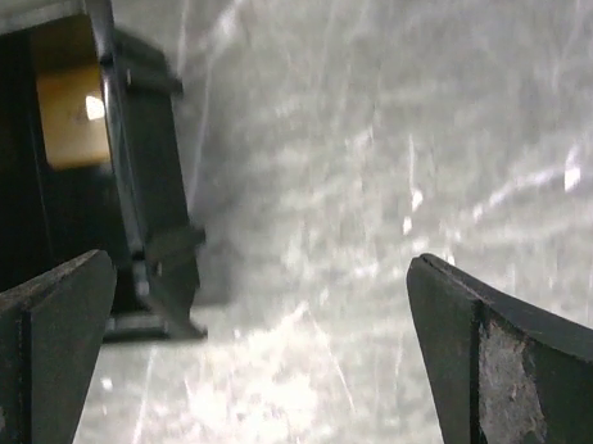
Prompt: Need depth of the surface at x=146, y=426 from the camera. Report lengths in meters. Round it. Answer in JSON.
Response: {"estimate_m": 0.32}

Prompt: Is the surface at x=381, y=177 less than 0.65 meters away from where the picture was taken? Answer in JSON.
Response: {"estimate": true}

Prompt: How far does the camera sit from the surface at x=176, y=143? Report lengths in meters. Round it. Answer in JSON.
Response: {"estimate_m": 0.29}

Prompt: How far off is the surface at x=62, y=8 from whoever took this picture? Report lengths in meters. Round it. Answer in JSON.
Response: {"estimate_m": 0.23}

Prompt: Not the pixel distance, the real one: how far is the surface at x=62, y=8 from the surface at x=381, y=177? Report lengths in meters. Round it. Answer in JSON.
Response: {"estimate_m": 0.18}

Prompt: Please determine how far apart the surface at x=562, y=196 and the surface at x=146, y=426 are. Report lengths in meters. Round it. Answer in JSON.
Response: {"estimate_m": 0.28}

